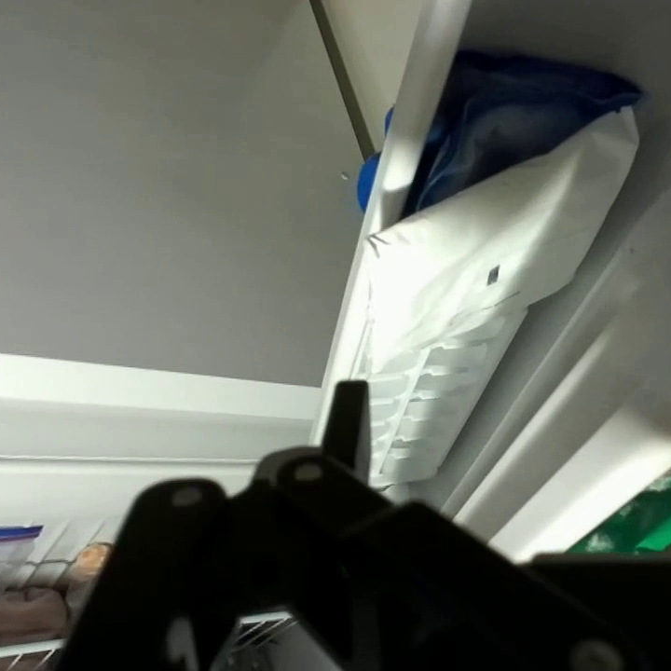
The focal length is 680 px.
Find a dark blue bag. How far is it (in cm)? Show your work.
Position in the image: (528, 122)
Opposite edges: (475, 51), (525, 160)
Apparent size = √((525 − 475)² + (160 − 51)²) = 120 px
Actual size ≈ 5.7 cm
Distance from the camera = focal length × actual size ÷ apparent size = 680 × 5.7 ÷ 120 = 32.3 cm
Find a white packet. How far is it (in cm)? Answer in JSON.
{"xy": [500, 252], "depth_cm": 33.1}
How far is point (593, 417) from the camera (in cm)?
18.2
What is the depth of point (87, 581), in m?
0.758
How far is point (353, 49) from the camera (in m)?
1.251
